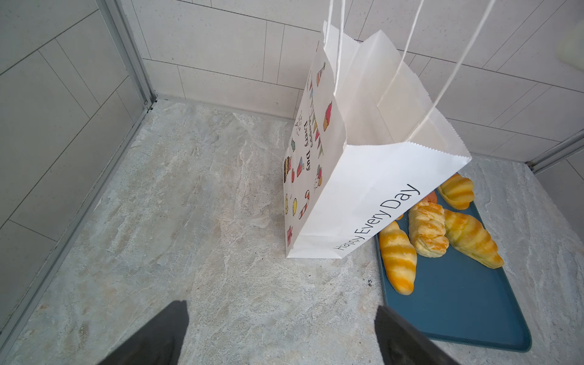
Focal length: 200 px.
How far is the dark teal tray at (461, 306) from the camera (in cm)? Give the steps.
True size: about 17.4 cm
Opposite edges: (445, 340), (459, 252)
Size in pixels = sqrt((459 - 445)^2 + (340 - 252)^2) = 89 px
Distance from the camera = focal length * true size / size in pixels = 200 * 17.4 / 89 = 39.1 cm
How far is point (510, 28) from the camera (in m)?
0.41
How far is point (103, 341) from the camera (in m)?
0.28
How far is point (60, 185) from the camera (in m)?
0.37
